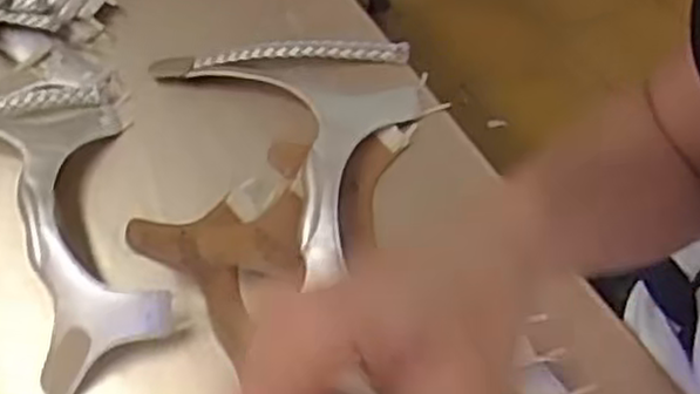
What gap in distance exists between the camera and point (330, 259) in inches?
19.79

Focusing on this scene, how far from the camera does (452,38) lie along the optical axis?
5.438 ft

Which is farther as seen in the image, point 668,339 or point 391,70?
point 391,70

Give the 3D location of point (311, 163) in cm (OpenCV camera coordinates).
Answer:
(-2.5, -2.1, 53.9)

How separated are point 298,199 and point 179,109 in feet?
0.411

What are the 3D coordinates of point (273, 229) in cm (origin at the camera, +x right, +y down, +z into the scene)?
(-4.7, 1.9, 52.6)

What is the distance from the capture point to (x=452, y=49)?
1.666m

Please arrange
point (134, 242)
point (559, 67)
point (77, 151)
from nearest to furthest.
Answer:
point (134, 242) → point (77, 151) → point (559, 67)

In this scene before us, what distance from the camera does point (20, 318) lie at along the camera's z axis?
0.523m

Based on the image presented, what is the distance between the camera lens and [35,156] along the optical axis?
55.1cm

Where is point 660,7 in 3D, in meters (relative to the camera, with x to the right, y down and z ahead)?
(0.521, -0.323, 1.513)

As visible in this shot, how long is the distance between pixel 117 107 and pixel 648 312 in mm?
366

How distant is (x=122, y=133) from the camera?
58.8 centimetres

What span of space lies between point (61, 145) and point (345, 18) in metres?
0.223

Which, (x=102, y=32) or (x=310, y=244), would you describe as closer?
(x=310, y=244)

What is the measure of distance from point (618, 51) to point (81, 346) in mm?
1230

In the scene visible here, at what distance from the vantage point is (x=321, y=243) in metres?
0.509

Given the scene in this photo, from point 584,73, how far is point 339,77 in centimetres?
98.5

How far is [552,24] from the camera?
5.613 ft

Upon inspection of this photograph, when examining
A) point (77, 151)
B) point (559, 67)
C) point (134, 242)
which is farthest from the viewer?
point (559, 67)

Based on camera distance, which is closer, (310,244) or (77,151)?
(310,244)

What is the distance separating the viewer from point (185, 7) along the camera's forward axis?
2.092 ft
